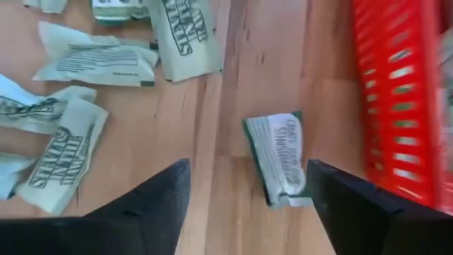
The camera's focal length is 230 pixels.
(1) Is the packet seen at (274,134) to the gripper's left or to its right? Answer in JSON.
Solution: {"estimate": "right"}
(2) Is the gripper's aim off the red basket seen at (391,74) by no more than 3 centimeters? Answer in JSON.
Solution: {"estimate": false}
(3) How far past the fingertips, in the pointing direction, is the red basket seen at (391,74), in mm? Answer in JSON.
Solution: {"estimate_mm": 13}
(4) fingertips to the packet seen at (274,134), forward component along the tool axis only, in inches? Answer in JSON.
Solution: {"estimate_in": 0.9}
